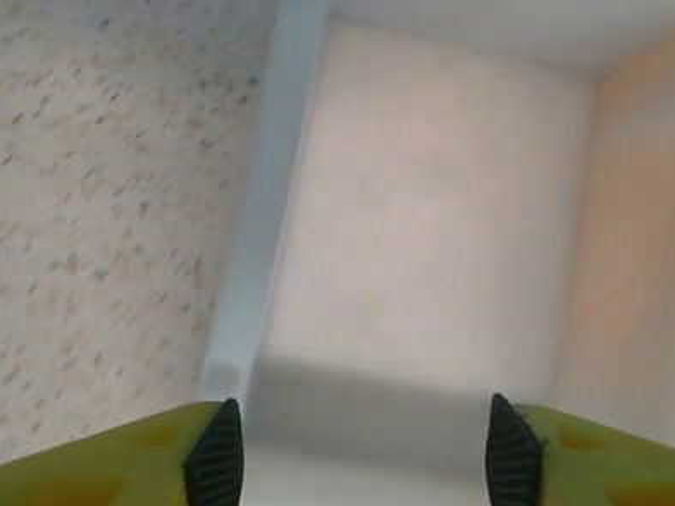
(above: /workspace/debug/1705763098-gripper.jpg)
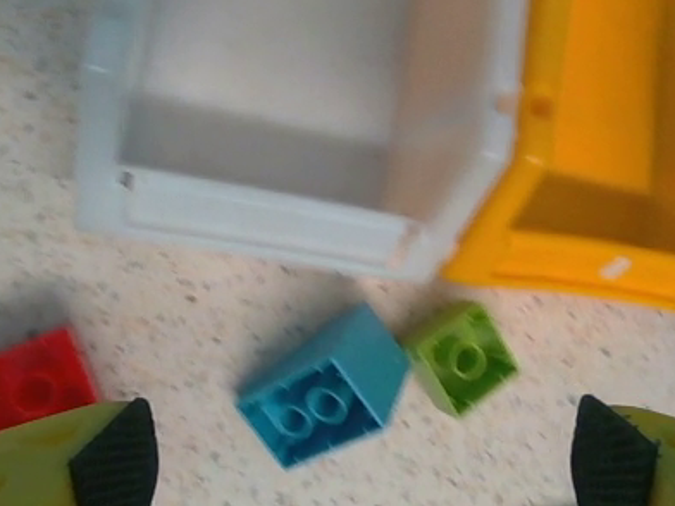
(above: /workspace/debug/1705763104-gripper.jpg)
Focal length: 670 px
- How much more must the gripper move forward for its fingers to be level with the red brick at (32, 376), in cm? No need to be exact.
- About 9 centimetres along the axis.
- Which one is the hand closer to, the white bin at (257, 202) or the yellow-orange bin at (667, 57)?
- Closer one's the white bin.
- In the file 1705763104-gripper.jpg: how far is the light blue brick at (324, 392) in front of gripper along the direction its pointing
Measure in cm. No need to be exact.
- Roughly 11 centimetres ahead of the tips.
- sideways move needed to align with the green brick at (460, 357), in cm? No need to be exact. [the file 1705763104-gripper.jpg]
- For the green brick at (460, 357): 4 centimetres to the right.
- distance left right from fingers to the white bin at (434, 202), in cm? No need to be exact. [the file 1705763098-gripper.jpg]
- For the white bin at (434, 202): 2 centimetres to the right.
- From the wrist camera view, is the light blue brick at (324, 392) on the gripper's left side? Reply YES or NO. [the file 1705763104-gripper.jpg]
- YES
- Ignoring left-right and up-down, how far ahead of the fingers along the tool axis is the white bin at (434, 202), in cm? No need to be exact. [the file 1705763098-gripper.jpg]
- 13 centimetres from the fingertips.
